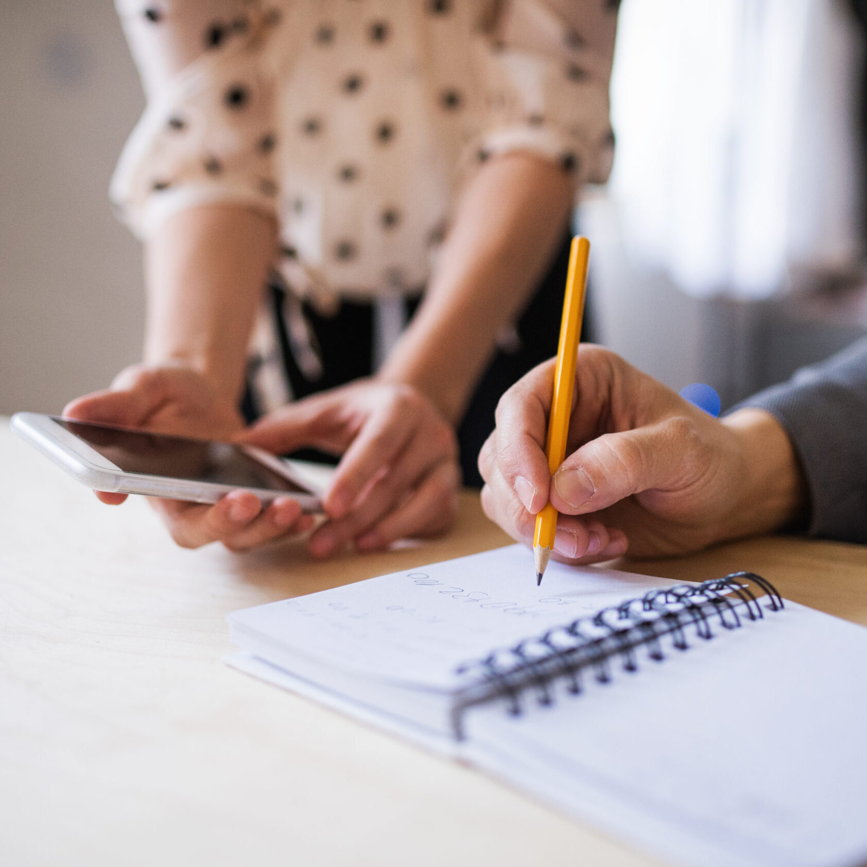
how far apart the yellow pencil at column 562, row 393 and the metal spiral binding at column 610, row 640
Reply in plain English. Straight-line distance, the yellow pencil at column 562, row 393 to the metal spiral binding at column 610, row 640: 5.2 inches.
Give me the depth of the metal spiral binding at column 610, row 640. Answer in a sentence. The distance from the camera to the metal spiral binding at column 610, row 640 is 18.7 inches.
Estimate depth: the yellow pencil at column 562, row 393. Answer in a sentence. From the viewpoint of this photo, the yellow pencil at column 562, row 393 is 22.2 inches away.
Which one is closer to the lens, the white smartphone at column 165, row 462 or the white notebook page at column 437, row 614, in this image? Answer in a sentence. In the comparison between the white smartphone at column 165, row 462 and the white notebook page at column 437, row 614, the closer to the camera is the white notebook page.
How far back from the lens is point column 622, row 400? Use a full sentence. The camera's distance to point column 622, row 400 comes out to 23.6 inches.
